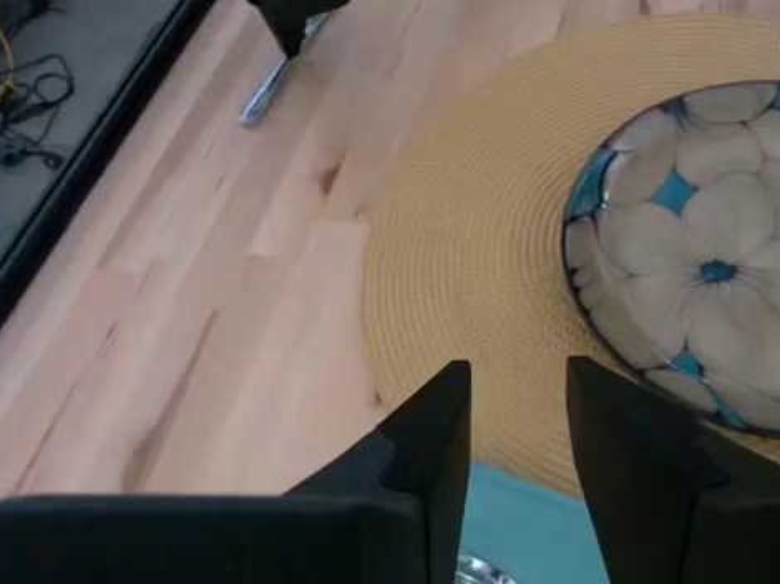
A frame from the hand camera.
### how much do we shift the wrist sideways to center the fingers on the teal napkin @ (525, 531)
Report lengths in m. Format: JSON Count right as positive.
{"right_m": 0.016}

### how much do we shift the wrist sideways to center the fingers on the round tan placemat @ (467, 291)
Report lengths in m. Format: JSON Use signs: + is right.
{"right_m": -0.012}

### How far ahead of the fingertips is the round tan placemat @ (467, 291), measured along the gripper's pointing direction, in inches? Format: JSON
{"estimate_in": 8.6}

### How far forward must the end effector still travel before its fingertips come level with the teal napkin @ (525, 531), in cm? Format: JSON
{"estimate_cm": 10.4}

